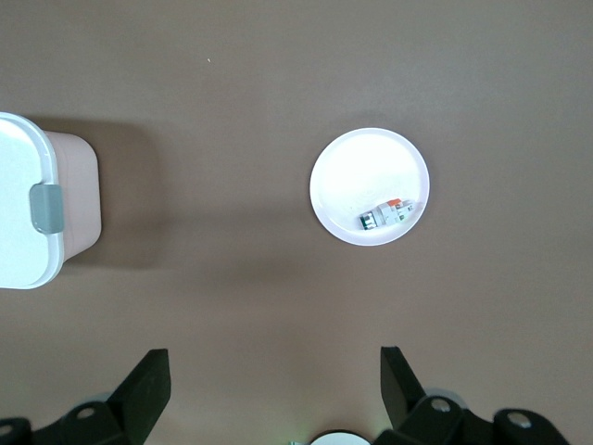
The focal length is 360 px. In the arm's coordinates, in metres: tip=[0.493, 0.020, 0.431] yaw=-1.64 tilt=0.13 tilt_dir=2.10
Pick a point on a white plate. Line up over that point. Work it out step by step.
White plate: at (369, 167)
Where the gripper would land: (318, 211)
Gap right in the picture ≈ 0.079 m
Gap up in the picture ≈ 0.069 m
Picture right, in the arm's axes = (cos(yaw), sin(yaw)) = (cos(-1.64), sin(-1.64)) = (-0.069, -0.998)
Picture up, in the arm's axes = (-sin(yaw), cos(yaw)) = (0.998, -0.069)
Move = gap right * picture right + gap up * picture up = 0.079 * (-0.069, -0.998) + 0.069 * (0.998, -0.069) = (0.063, -0.084) m
Goal = tip + move = (0.493, 0.020) + (0.063, -0.084) = (0.556, -0.064) m
Length of the move = sqrt(0.063^2 + (-0.084)^2) = 0.105 m
Already lined up (within 0.02 m)? 0.105 >= 0.02, so no
